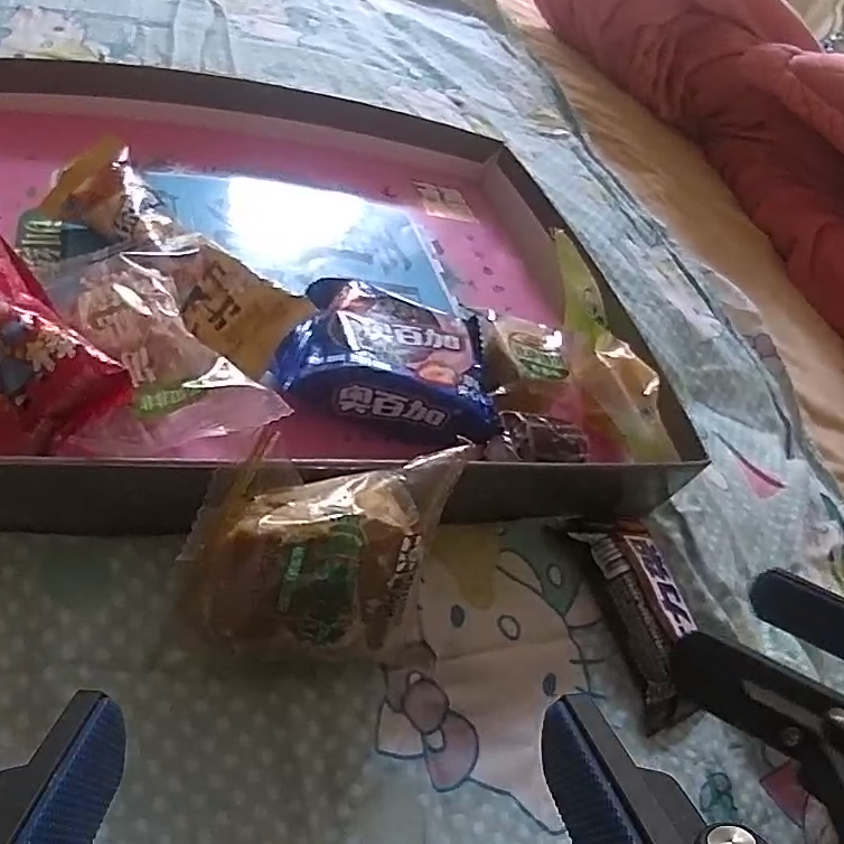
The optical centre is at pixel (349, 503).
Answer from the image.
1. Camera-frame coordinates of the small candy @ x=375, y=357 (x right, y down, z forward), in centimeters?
(1.0, -4.9, 20.3)
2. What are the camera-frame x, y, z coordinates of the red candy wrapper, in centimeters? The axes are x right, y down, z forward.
(-6.4, -3.2, 14.7)
